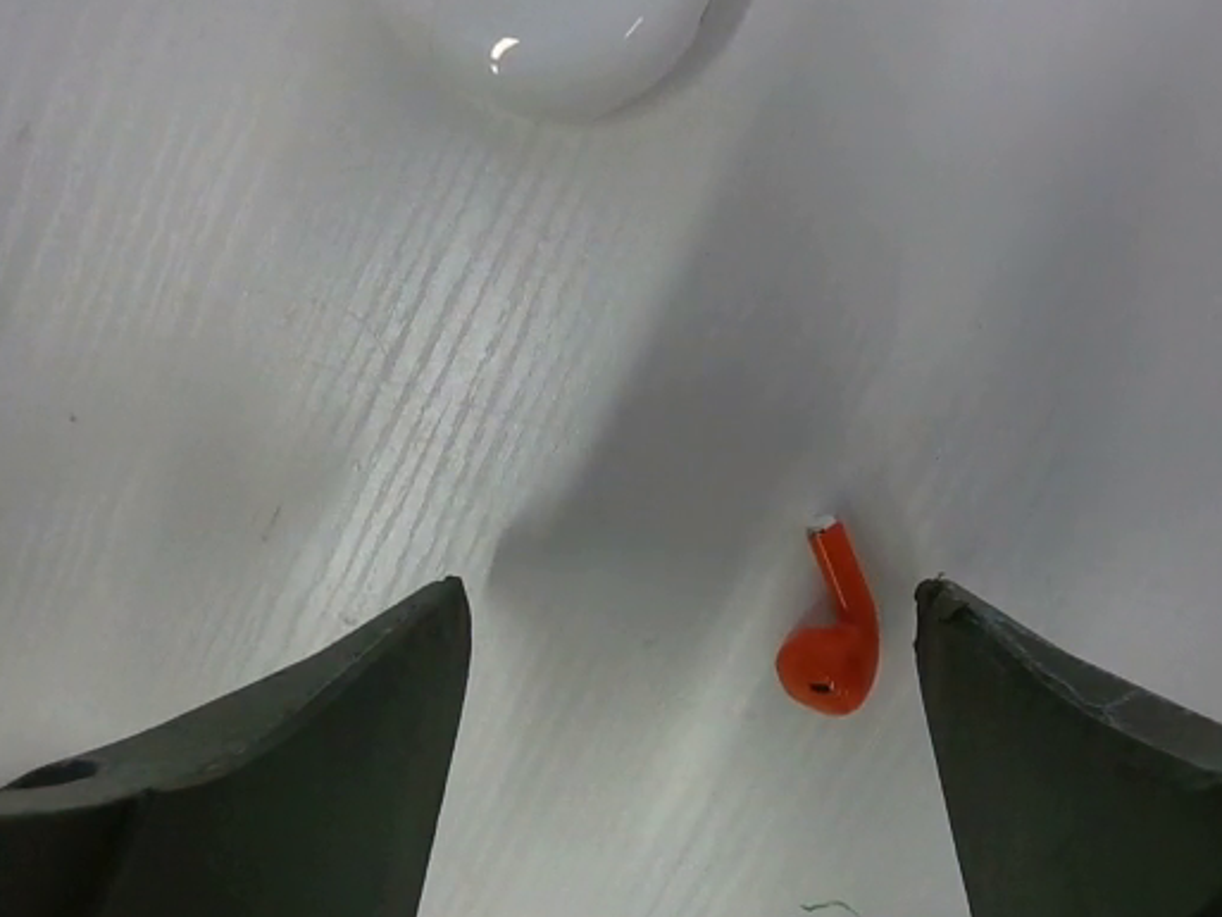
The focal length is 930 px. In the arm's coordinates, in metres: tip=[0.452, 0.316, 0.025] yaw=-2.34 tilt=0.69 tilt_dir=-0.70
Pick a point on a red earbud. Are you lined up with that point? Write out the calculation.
Red earbud: pixel (827, 663)
Spot straight below the gripper: (694, 581)
Offset right in the picture ≈ 0.022 m
Offset up in the picture ≈ -0.010 m
Picture right, in the arm's axes = (cos(yaw), sin(yaw)) = (cos(-2.34), sin(-2.34)) = (-0.696, -0.718)
Picture up, in the arm's axes = (-sin(yaw), cos(yaw)) = (0.718, -0.696)
Move = offset right * picture right + offset up * picture up = 0.022 * (-0.696, -0.718) + (-0.010) * (0.718, -0.696) = (-0.022, -0.009) m
Goal = tip + move = (0.452, 0.316) + (-0.022, -0.009) = (0.430, 0.307) m
Length of the move = sqrt((-0.022)^2 + (-0.009)^2) = 0.024 m
Lined up (within 0.02 m)? 0.024 >= 0.02, so no
